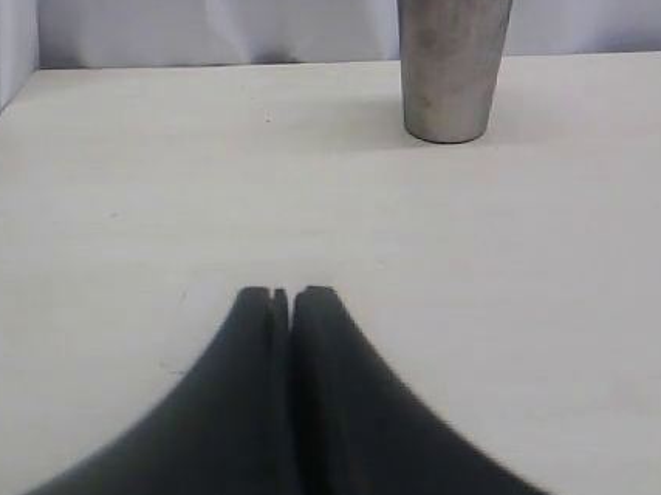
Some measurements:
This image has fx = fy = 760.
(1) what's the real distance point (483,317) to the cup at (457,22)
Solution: Around 20.0 centimeters.
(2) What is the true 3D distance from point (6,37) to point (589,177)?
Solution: Approximately 47.8 centimeters.
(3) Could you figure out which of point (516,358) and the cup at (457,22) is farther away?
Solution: The cup at (457,22) is further.
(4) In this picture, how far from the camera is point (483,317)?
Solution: Depth: 40.3 centimeters.
